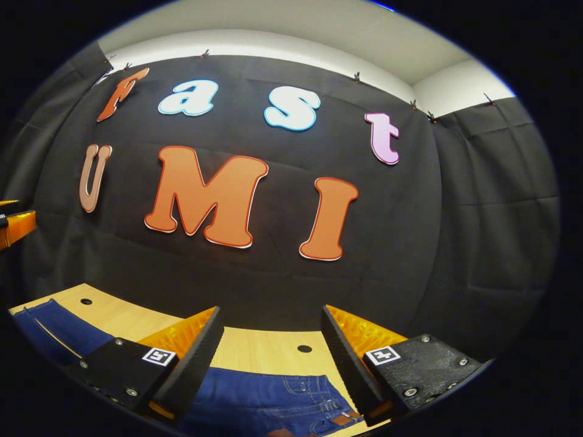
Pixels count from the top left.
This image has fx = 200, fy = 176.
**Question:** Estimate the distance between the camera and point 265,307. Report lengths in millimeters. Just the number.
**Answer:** 653

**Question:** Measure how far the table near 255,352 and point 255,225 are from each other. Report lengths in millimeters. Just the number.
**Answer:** 495

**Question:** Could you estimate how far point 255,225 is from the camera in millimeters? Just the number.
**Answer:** 600

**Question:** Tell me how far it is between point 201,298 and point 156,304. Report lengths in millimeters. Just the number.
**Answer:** 202

